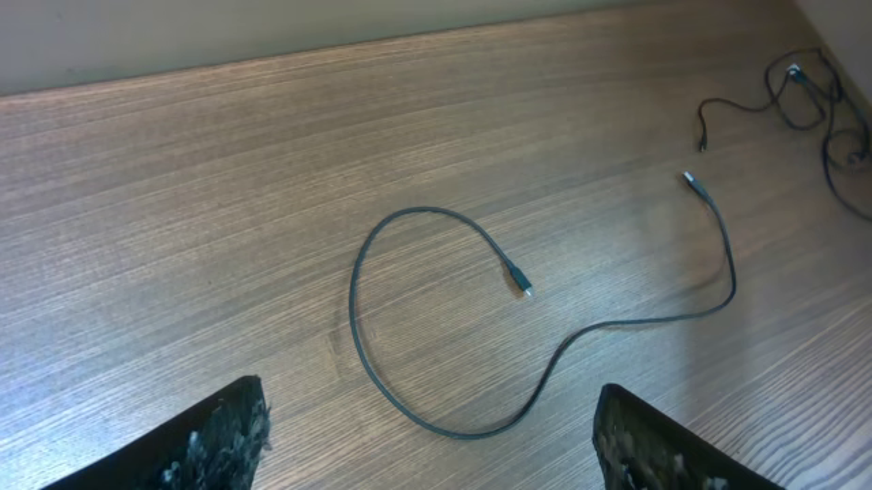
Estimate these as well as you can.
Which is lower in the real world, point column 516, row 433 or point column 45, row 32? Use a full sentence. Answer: The one that's lower is point column 516, row 433.
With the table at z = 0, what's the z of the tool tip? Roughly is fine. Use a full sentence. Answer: The tool tip's height over the table is 0.29 meters.
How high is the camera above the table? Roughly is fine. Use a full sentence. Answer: The lens's height over the table is 0.39 meters.
